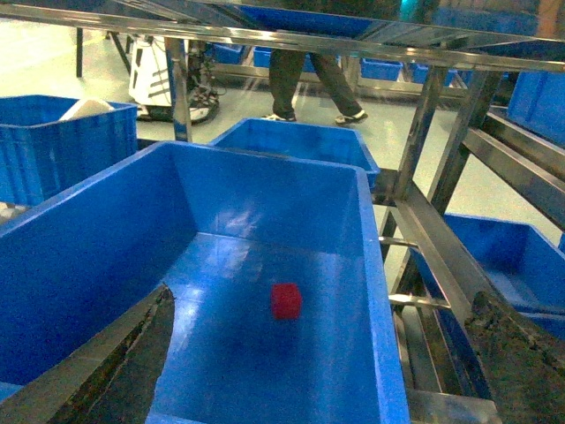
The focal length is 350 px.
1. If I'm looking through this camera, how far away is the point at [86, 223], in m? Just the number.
0.419
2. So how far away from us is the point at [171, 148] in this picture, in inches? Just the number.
24.1
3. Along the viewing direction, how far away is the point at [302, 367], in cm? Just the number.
43.0
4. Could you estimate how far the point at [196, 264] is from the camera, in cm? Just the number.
59.0
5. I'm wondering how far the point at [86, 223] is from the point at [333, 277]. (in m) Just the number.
0.373
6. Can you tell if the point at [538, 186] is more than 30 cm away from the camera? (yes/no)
Yes.
